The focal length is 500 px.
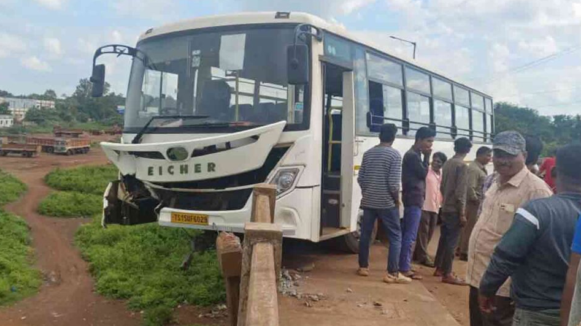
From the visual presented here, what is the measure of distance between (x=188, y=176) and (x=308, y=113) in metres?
1.53

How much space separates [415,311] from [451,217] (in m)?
1.53

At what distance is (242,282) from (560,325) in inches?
67.4

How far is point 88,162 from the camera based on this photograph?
985 inches

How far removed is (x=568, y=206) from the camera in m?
2.67

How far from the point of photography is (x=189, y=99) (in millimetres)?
6068

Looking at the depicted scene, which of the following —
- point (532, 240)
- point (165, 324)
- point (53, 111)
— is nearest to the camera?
point (532, 240)

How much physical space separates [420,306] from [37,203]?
11112 mm

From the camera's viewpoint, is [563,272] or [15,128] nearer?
[563,272]

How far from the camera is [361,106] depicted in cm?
699

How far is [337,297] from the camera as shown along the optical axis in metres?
5.47

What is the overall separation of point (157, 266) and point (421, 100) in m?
5.44

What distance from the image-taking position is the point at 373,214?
6073 millimetres

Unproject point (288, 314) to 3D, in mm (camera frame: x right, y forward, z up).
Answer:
(-18, 4964, -1507)

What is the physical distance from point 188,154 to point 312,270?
2325 mm

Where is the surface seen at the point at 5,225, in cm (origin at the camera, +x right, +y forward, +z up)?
(-541, 956, -119)

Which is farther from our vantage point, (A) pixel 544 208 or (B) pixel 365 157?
(B) pixel 365 157

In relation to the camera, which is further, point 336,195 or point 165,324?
point 336,195

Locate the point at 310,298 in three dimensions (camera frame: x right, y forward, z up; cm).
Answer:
(21, 543, -147)

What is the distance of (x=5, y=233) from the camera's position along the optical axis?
911 centimetres

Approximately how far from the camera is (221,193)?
19.0 feet

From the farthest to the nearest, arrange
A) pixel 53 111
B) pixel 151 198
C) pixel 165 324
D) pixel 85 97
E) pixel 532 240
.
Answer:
pixel 85 97 > pixel 53 111 > pixel 151 198 > pixel 165 324 > pixel 532 240

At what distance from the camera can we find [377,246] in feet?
27.9
